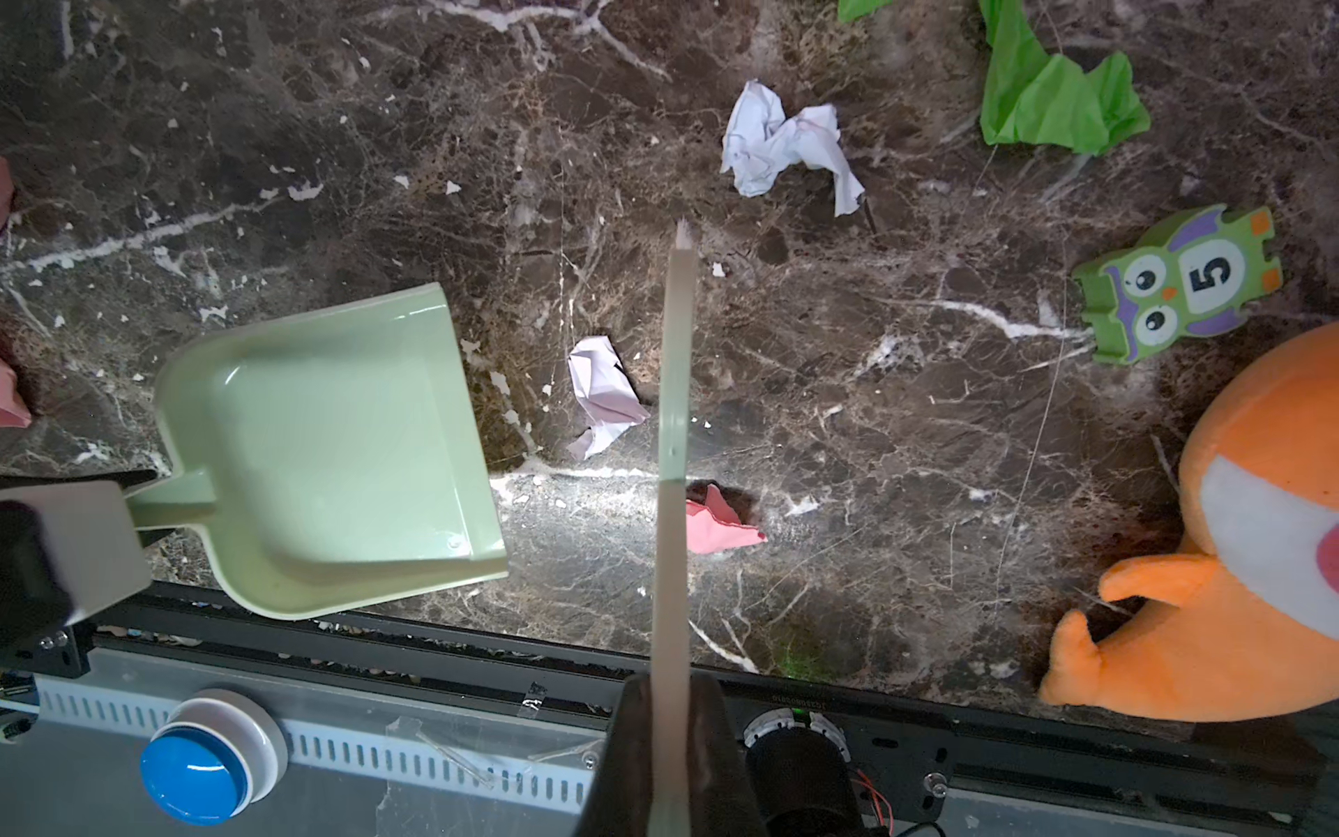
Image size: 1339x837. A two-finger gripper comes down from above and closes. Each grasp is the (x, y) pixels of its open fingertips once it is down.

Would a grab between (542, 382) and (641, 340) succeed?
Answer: No

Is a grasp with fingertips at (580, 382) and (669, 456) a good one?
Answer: No

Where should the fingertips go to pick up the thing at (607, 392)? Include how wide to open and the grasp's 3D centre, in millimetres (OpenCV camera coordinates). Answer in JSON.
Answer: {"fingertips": [[588, 451], [635, 359]], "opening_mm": 57, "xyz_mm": [-30, -15, 264]}

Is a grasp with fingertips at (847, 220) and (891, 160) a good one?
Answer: No

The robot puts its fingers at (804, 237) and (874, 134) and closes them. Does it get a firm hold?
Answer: Yes

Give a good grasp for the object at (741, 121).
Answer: [[772, 236], [817, 73]]

